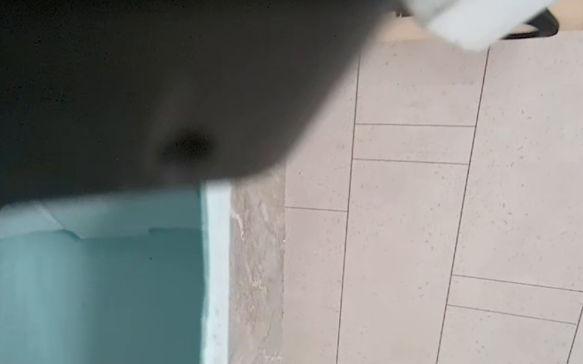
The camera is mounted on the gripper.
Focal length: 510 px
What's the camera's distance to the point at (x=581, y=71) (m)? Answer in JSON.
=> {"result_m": 0.573}
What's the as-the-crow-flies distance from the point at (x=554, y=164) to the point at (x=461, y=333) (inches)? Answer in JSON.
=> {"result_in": 8.2}
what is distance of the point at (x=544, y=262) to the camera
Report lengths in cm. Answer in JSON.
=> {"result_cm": 62.0}
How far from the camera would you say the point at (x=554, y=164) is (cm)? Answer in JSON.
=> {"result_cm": 59.6}
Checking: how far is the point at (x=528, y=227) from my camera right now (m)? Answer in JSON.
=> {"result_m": 0.615}
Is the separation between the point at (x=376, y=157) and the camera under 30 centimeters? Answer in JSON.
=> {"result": false}
